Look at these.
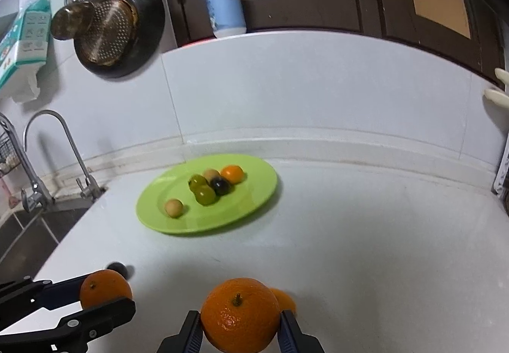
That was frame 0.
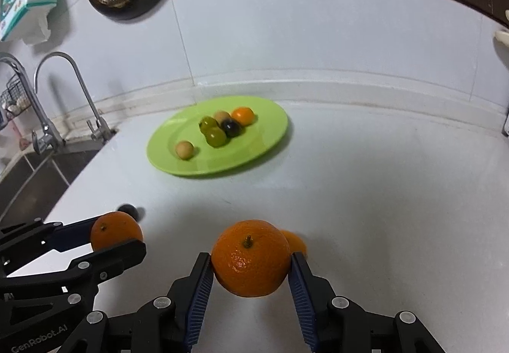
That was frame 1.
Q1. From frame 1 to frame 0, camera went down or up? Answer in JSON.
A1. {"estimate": "up"}

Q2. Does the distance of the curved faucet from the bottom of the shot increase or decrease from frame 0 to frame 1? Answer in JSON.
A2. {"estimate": "increase"}

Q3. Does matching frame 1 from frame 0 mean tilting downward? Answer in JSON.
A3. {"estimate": "yes"}

